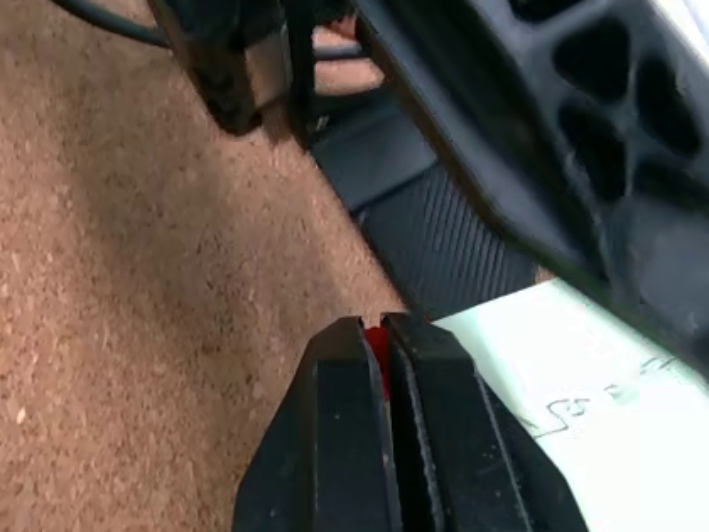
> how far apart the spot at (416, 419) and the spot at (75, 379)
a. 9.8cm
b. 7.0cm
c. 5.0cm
a
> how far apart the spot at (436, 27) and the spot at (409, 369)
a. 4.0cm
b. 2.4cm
a
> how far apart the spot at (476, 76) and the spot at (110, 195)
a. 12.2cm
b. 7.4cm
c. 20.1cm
a
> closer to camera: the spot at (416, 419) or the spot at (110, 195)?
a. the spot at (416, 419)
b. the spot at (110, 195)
a
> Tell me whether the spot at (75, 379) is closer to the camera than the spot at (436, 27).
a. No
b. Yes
a
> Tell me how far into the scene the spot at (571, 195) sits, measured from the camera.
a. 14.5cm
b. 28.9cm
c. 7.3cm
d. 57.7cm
c
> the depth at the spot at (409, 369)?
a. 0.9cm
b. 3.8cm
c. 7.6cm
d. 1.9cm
c
